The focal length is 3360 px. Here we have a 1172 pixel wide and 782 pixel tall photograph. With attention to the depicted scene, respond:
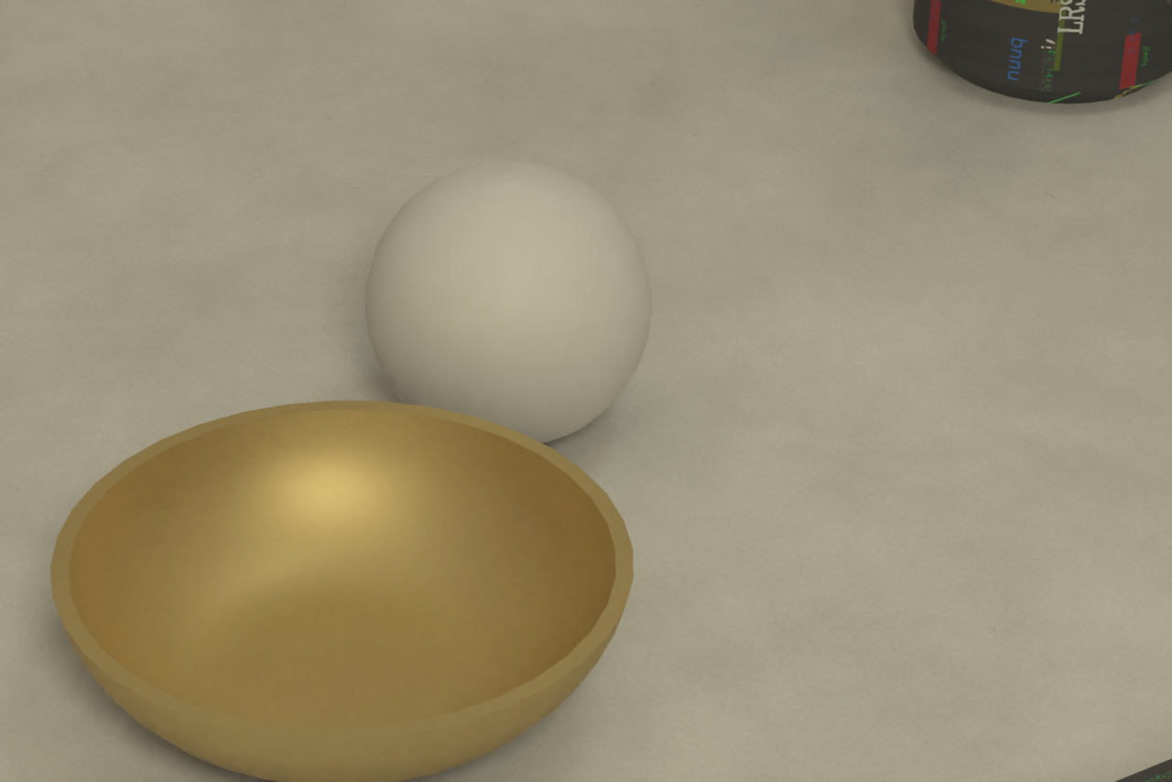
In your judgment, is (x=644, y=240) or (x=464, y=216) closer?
(x=464, y=216)

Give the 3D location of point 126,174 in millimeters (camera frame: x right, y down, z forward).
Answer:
(-100, -47, 735)

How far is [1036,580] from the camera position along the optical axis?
24.19 inches

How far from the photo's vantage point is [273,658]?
1.911 feet

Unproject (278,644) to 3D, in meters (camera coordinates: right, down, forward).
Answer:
(-0.054, 0.044, 0.586)

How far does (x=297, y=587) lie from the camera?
1.969 ft

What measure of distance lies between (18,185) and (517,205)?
15.7cm

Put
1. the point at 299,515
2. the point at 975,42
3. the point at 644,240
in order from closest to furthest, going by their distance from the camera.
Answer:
the point at 299,515
the point at 644,240
the point at 975,42

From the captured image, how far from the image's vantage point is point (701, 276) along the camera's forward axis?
2.307 feet

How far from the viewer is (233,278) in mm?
698

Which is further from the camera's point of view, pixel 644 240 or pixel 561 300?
pixel 644 240

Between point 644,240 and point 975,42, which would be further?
point 975,42

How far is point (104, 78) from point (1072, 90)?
221mm

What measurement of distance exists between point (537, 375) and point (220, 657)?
81 mm

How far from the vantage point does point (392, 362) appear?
62.6 cm

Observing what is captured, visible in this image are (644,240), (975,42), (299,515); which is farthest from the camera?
(975,42)

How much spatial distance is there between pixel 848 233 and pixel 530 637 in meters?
0.17

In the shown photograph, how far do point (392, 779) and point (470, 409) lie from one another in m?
0.10

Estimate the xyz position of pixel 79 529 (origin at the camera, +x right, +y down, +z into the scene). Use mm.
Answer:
(-86, 24, 572)

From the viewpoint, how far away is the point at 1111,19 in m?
0.76

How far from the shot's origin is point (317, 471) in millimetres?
607

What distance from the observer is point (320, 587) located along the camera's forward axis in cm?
60.1

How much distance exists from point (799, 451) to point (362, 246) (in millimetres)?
116
